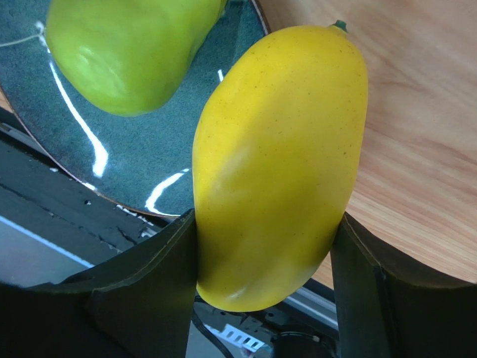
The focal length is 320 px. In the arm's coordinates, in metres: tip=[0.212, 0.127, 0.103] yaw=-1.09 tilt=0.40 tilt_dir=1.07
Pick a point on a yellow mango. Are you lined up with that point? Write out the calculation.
Yellow mango: pixel (278, 149)
Going straight down, the gripper lands at: (262, 214)
Error right in the image ≈ 0.011 m
Error up in the image ≈ 0.044 m
Image right, in the arm's axes = (cos(yaw), sin(yaw)) = (cos(-1.09), sin(-1.09)) = (0.462, -0.887)
Image up, in the arm's axes = (-sin(yaw), cos(yaw)) = (0.887, 0.462)
Move = error right × image right + error up × image up = 0.011 × (0.462, -0.887) + 0.044 × (0.887, 0.462) = (0.044, 0.011) m
Target = tip + move = (0.212, 0.127) + (0.044, 0.011) = (0.256, 0.138) m
Length of the move = √(0.044² + 0.011²) = 0.045 m
Lined up (within 0.02 m)? 0.045 ≥ 0.02, so no
